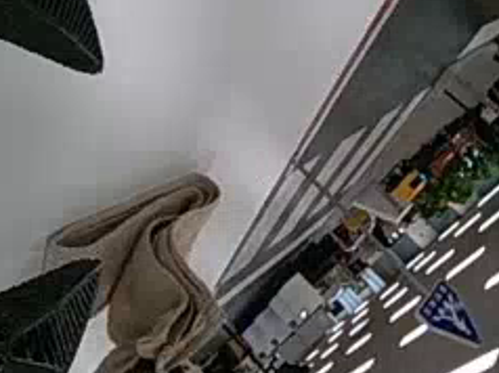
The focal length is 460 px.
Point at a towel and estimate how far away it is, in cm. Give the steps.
Location: (166, 319)
Opposite edges: (121, 204), (186, 358)
Size in the image = sqrt((186 - 121)^2 + (358 - 204)^2) = 167 px
True size: about 15.7 cm
Depth = focal length * true size / size in the image = 460 * 15.7 / 167 = 43.2 cm
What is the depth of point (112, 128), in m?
0.332
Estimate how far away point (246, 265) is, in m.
5.945
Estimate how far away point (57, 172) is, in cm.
32.2
